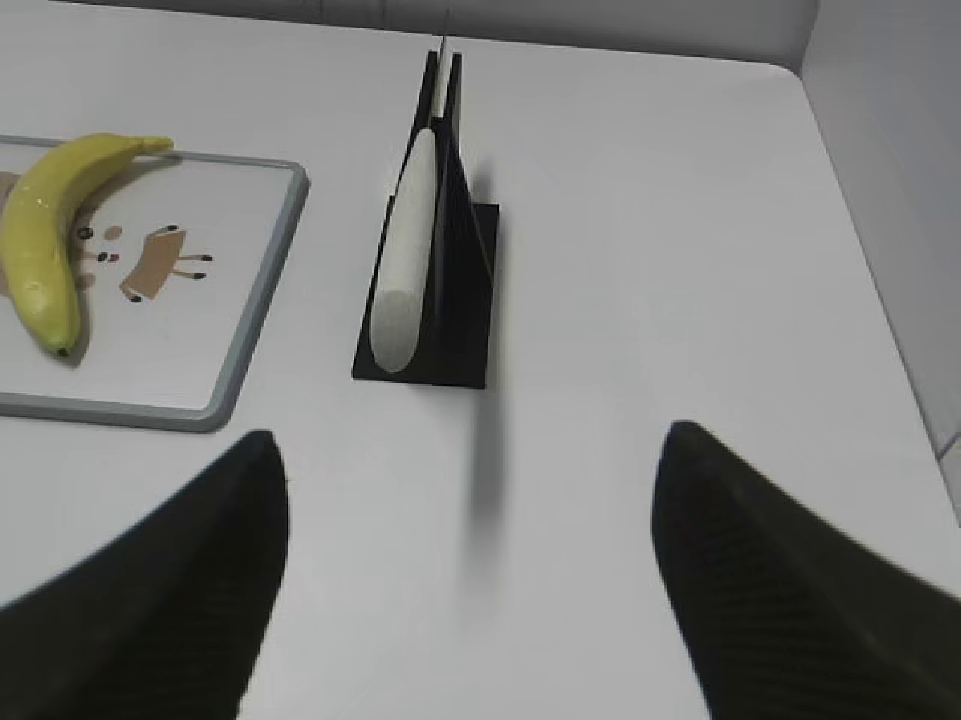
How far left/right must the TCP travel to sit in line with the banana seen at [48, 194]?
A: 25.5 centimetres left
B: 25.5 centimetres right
A
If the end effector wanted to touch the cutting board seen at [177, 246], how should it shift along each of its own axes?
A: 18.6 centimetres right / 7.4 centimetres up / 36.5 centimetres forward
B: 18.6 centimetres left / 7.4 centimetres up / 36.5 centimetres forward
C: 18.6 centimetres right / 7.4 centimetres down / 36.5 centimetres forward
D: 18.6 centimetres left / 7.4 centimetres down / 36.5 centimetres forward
D
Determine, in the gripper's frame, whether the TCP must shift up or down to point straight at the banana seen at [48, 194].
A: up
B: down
B
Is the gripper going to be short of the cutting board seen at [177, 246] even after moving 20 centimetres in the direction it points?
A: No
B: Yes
B
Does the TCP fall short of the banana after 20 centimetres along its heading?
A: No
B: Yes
B
